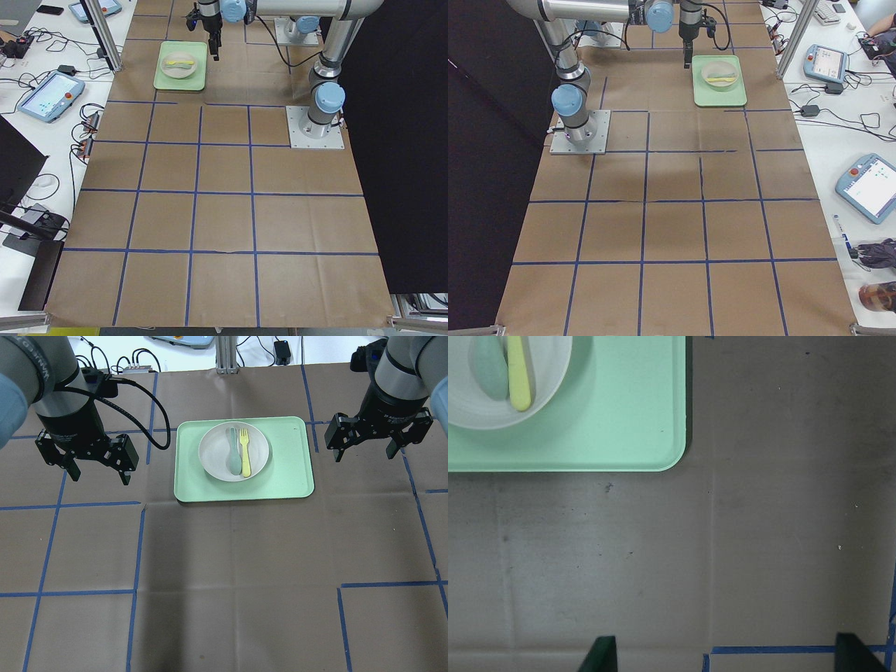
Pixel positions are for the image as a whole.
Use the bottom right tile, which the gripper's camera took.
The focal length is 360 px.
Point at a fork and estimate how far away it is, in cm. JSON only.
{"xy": [518, 370], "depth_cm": 38.3}
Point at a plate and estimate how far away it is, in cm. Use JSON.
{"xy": [545, 385], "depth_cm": 39.7}
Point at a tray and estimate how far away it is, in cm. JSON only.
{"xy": [602, 435], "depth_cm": 40.9}
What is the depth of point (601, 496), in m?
0.422
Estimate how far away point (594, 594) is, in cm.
44.3
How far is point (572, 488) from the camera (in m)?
0.420
